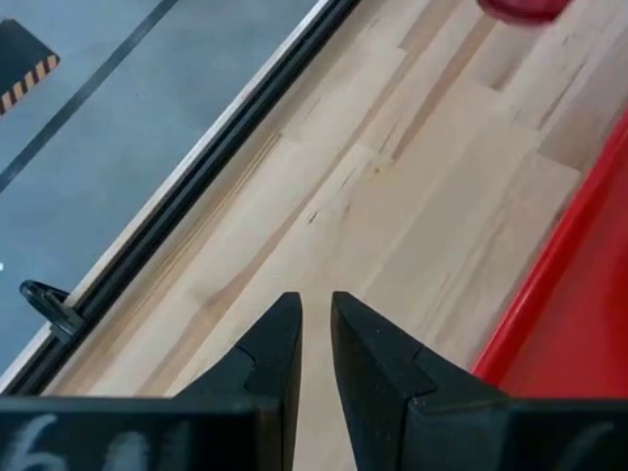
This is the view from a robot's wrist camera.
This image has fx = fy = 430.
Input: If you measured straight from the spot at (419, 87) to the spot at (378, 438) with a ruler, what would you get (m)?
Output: 0.405 m or so.
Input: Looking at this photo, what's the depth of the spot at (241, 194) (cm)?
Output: I'd estimate 40.4 cm.
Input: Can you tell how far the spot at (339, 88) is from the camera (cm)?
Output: Approximately 43.5 cm.
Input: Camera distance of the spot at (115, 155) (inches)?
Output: I'd estimate 60.2 in.
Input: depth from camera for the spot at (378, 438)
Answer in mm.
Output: About 72 mm.
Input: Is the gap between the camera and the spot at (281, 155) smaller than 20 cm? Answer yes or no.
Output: no
